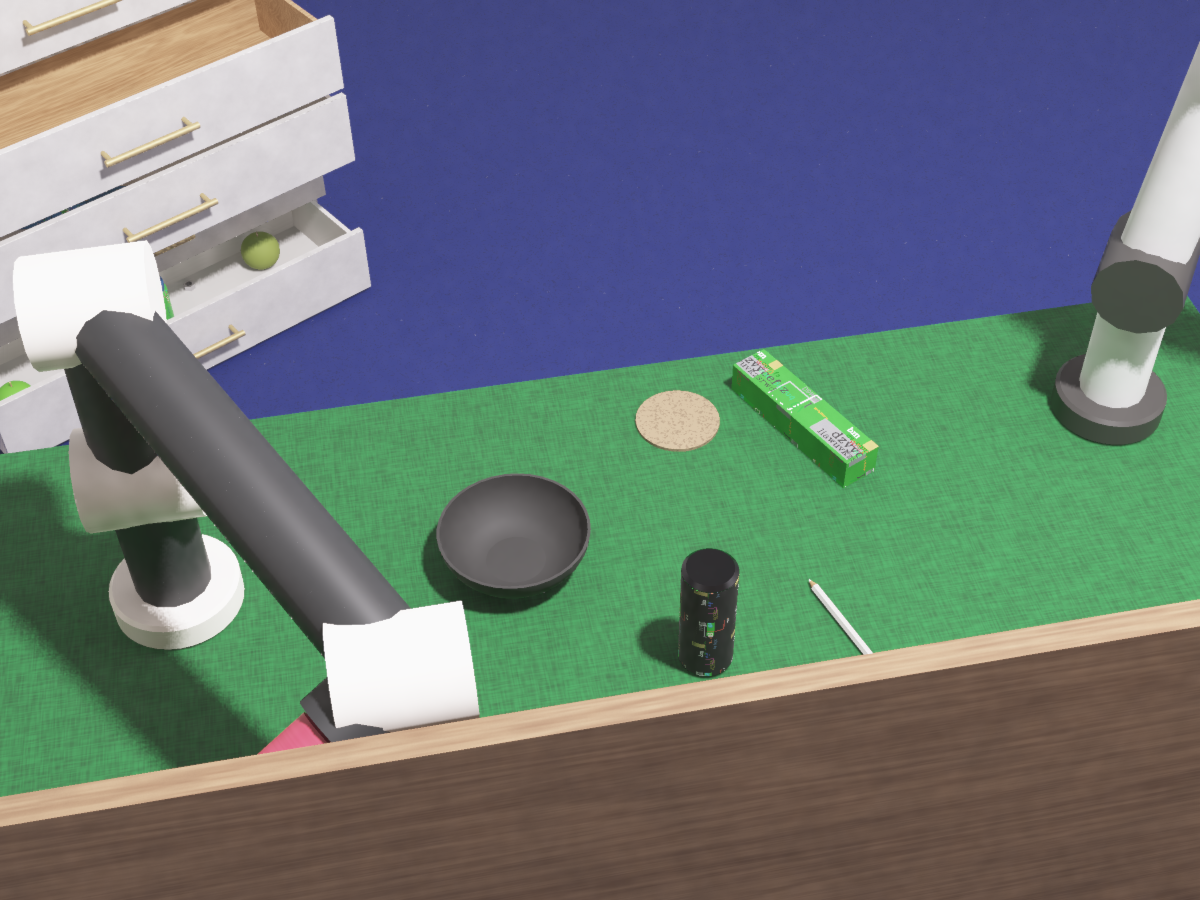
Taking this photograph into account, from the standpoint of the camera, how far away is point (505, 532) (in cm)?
165.9

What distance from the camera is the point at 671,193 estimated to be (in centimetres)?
319.6

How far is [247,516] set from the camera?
1.238 m

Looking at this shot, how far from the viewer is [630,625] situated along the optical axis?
5.175 feet

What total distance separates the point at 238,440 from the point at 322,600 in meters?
0.154

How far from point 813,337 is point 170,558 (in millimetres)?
1617

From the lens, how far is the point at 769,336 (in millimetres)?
2890

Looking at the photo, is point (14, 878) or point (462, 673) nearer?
point (14, 878)

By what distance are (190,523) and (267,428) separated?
0.931ft

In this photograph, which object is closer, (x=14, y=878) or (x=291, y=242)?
(x=14, y=878)

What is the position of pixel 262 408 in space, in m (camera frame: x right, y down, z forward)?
(-0.586, -0.072, 2.775)

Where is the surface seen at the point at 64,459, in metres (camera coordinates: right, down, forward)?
(-0.586, 0.010, 1.749)

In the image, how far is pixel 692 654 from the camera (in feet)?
4.953

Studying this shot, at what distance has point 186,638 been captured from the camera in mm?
1552

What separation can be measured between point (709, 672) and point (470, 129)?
81.75 inches

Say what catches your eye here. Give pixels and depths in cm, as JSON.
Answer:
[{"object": "pencil", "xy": [840, 618], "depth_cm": 157.0}, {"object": "can", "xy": [707, 611], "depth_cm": 145.7}]

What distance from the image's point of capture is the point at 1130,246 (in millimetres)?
1602
